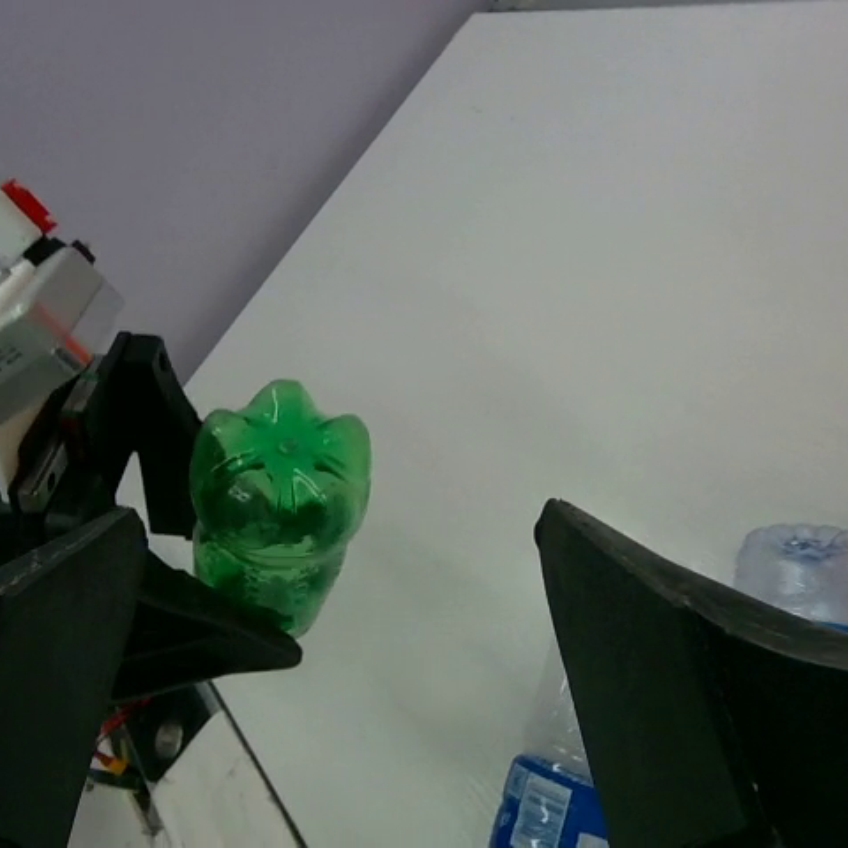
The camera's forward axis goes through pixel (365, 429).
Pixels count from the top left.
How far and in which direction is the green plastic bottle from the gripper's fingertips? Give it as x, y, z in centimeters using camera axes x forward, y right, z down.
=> (7.1, -2.2, -0.7)
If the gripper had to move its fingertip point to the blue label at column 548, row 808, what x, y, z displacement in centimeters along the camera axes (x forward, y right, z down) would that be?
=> (16.9, 8.9, 15.5)
